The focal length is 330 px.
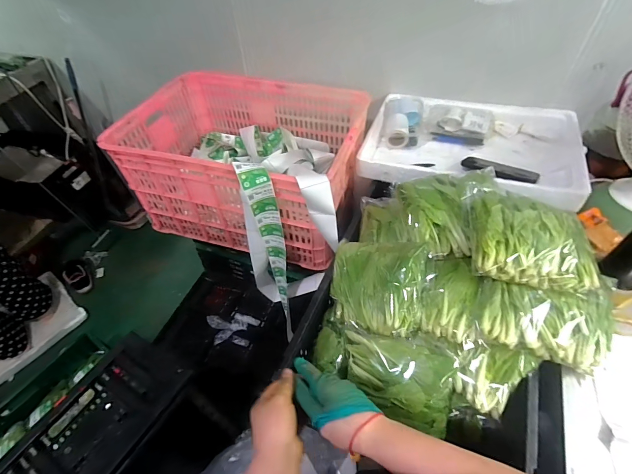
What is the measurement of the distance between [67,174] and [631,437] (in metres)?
2.095

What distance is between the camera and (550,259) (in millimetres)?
538

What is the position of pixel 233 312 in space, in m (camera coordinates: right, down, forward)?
(-0.339, 0.312, 1.368)

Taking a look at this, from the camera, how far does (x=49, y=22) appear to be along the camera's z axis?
1.336 meters

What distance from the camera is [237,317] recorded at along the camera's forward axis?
4.434 ft

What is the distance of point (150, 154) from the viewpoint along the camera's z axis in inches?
30.60

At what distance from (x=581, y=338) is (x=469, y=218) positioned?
0.246m

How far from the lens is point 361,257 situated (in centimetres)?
66.6

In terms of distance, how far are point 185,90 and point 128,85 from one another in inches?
25.83

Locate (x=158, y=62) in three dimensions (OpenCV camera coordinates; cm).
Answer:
(-70.2, -77.8, 148.2)

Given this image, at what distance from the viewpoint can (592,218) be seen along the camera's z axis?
71.1 cm

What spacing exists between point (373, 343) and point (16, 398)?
141.2 centimetres

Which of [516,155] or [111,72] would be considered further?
[111,72]

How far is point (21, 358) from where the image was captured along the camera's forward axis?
142.3cm

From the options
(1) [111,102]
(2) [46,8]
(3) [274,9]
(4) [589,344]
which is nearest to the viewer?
(4) [589,344]

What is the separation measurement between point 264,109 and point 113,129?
0.424 metres

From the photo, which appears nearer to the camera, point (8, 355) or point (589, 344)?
point (589, 344)

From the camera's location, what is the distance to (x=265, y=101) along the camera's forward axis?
1.027m

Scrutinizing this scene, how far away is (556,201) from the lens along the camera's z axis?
702mm

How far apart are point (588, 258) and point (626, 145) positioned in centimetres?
21.5

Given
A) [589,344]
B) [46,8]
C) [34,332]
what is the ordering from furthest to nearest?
[34,332], [46,8], [589,344]

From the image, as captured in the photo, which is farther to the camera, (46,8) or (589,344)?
(46,8)

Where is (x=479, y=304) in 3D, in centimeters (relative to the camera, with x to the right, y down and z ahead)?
(27.9, 11.5, 56.8)
